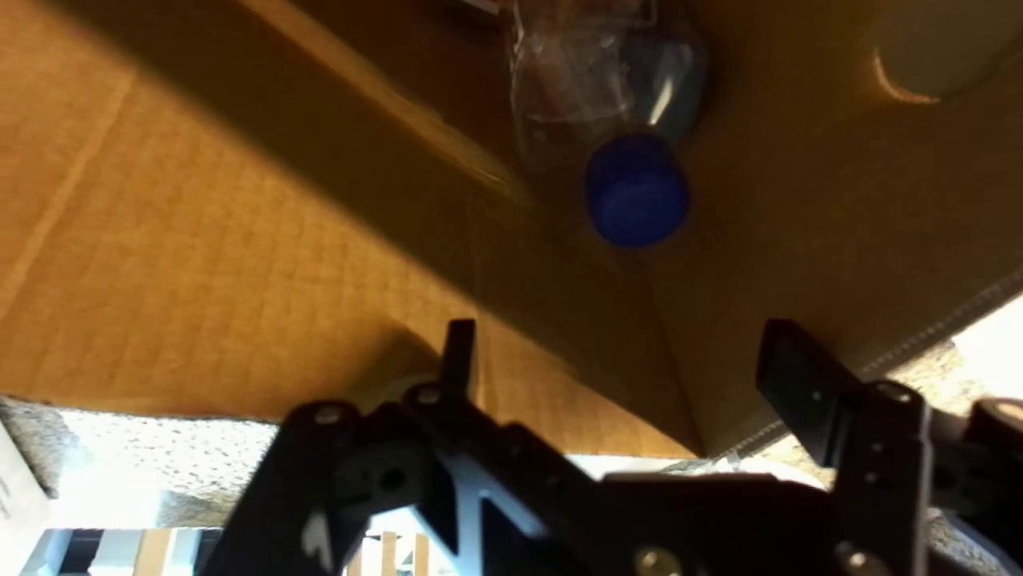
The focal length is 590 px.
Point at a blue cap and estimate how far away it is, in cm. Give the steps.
Pixel: (637, 189)
Opposite edges: (614, 139), (655, 242)
Span in pixels = √((655 - 614)² + (242 - 139)²) = 111 px
Physical span ≈ 3.6 cm
Distance = focal length × physical span / span in pixels = 590 × 3.6 / 111 = 19.1 cm
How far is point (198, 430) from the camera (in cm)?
40.9
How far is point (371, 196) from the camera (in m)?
0.169
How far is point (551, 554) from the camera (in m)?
0.078
